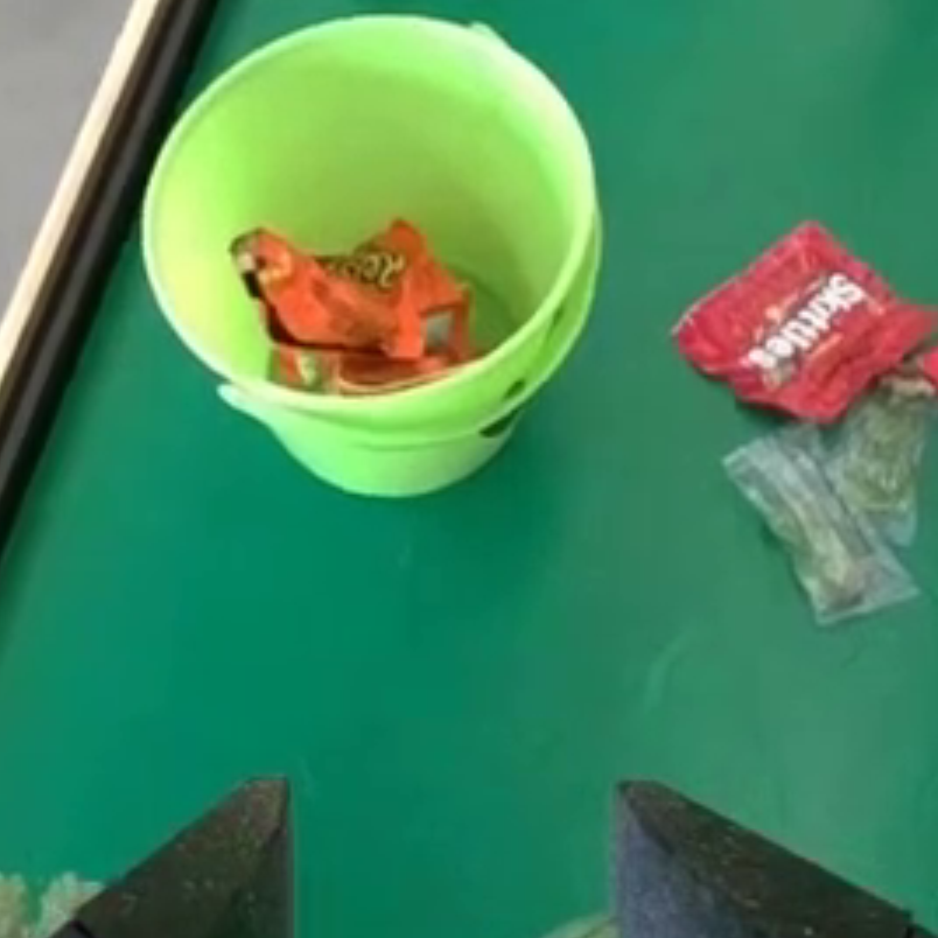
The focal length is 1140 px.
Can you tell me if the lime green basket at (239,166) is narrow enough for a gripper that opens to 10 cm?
nope
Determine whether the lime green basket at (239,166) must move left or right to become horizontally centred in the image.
right
